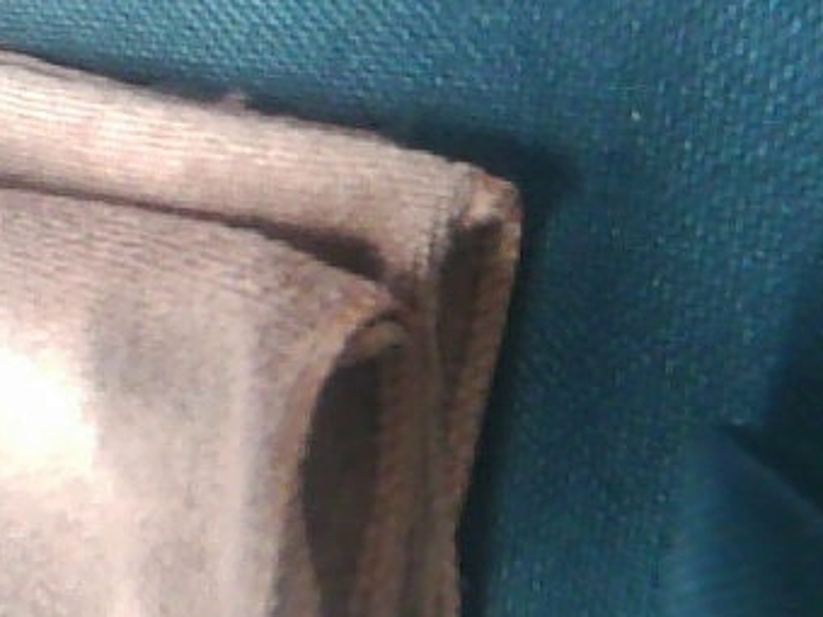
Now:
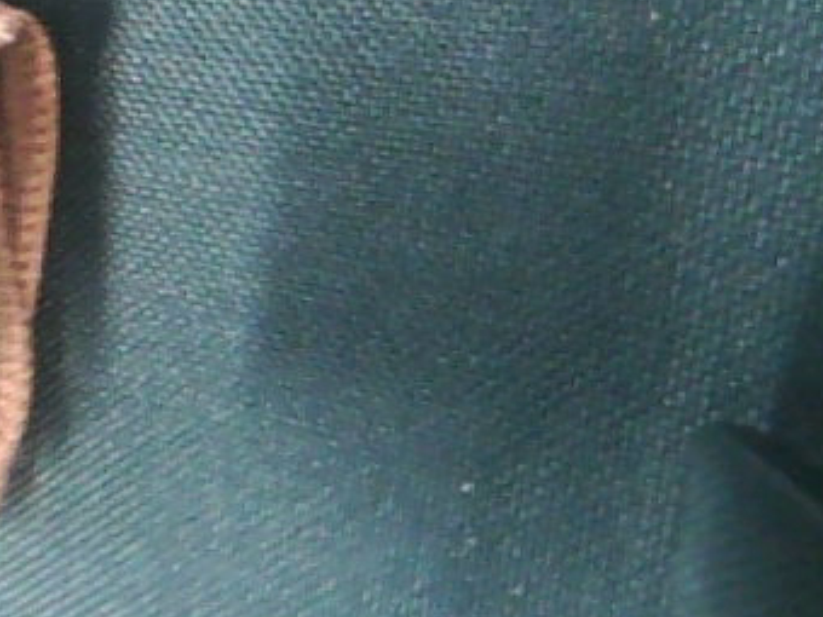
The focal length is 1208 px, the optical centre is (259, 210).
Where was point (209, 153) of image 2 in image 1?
hidden
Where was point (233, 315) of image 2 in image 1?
hidden
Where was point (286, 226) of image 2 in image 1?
hidden
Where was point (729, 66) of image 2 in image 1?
[710, 167]
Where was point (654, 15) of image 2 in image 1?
[636, 117]
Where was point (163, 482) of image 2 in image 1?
hidden
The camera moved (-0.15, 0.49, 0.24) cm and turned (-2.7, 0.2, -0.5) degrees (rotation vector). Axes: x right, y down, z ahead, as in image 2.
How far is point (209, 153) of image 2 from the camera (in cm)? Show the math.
Same point in image 1: hidden, so can't triangulate
Depth by eye ~ 15.9 cm
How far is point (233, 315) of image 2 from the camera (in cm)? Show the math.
Same point in image 1: hidden, so can't triangulate
Depth by eye ~ 16.0 cm
